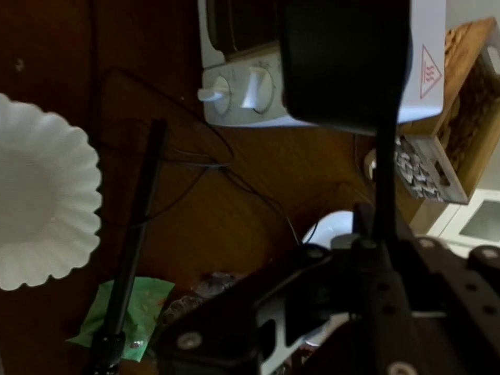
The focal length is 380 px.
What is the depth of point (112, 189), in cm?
41.1
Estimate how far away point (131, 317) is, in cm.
41.0
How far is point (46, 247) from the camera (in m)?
0.352
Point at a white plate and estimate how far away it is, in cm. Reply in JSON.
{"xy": [33, 172], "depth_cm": 35.5}
